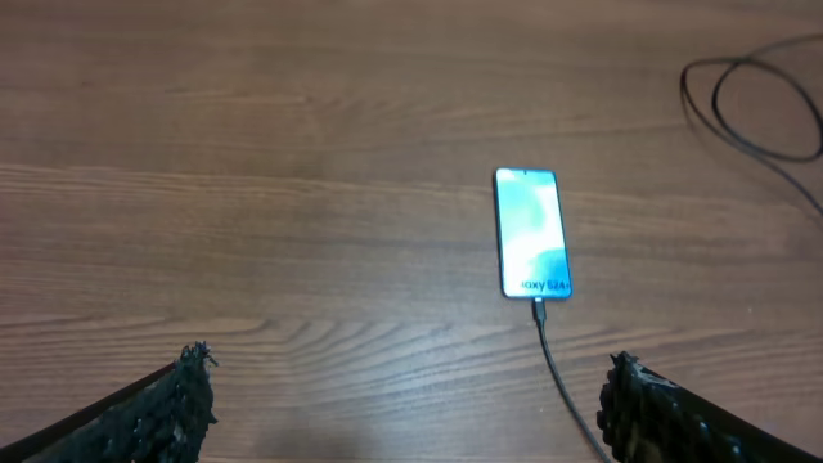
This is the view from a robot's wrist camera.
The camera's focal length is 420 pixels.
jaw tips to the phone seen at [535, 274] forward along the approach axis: 31.2 cm
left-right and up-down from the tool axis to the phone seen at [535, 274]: right by 13.2 cm; down by 16.6 cm
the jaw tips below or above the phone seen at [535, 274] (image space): below
